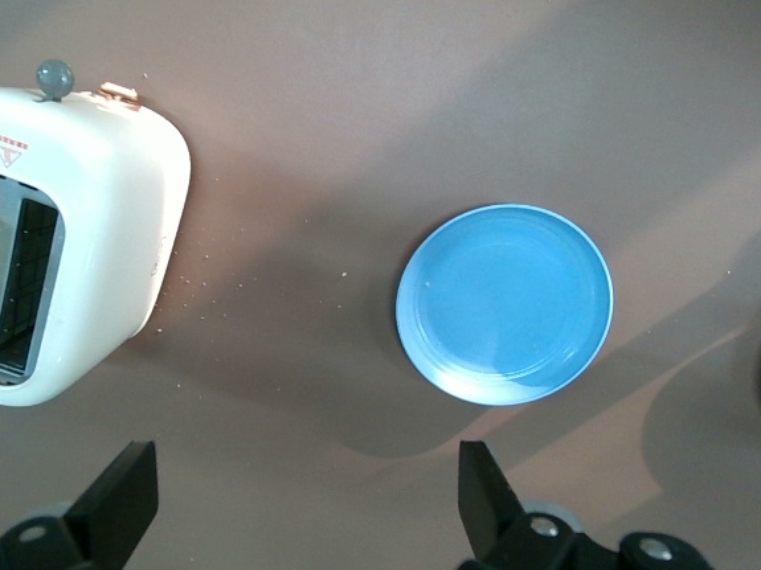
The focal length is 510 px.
Question: Which side edge of the image is the white toaster close to, right or left?
a) left b) right
Answer: a

Question: If this photo were printed mirror-reversed across a two-page spread, which page would the white toaster be on, right or left?
a) right b) left
Answer: a

